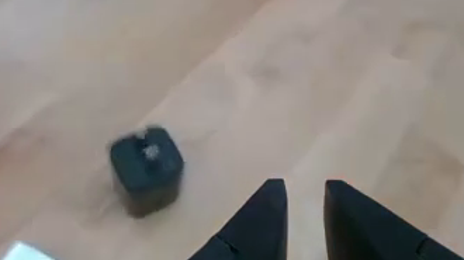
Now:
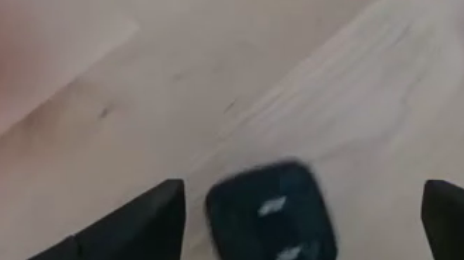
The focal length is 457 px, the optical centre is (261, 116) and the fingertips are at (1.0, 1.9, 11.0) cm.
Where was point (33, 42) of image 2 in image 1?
out of view
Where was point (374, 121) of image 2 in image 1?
[206, 123]
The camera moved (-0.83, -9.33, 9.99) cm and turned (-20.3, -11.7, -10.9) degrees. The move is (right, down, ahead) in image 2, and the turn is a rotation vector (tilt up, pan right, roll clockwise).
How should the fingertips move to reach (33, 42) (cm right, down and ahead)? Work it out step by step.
Match in image 1: out of view, so can't triangulate
Depth ≈ 15.5 cm
Right of the camera = (x - centre x) · depth / focal length = (33 - 261) · 15.5 / 457 = -7.7 cm
Down from the camera = (y - centre y) · depth / focal length = (42 - 116) · 15.5 / 457 = -2.5 cm
From the fingertips = (right, down, depth) - fingertips = (-7.7, -2.5, 15.5) - (1.0, 1.9, 11.0) = (-8.7, -4.4, 4.5) cm
Would the fingertips close on that exact spot? no
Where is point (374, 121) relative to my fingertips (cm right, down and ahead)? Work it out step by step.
Match in image 1: (206, 123)
Lens distortion: small
Corrected for the turn = (206, 123) rotated by (20.3, 11.7, 10.9) degrees = (316, -47)
Disparity in y = -47 - 121 = -168 px
Pixels from centre = -47 - 116 = -163 px
Depth = (focal length · move down - pixels from centre · move ahead) / disparity = (457 · (-9.33) - (-163) · 9.99) / (-168) = (-4263.81 - (-1628.37)) / (-168) = -2635.44 / (-168) = 15.7 cm
Right of the camera = (x - centre x) · depth / focal length = (374 - 261) · 15.7 / 457 = 3.9 cm
Down from the camera = (y - centre y) · depth / focal length = (121 - 116) · 15.7 / 457 = 0.2 cm
From the fingertips = (right, down, depth) - fingertips = (3.9, 0.2, 15.7) - (1.0, 1.9, 11.0) = (2.9, -1.7, 4.7) cm
Would the fingertips close on that exact spot? no
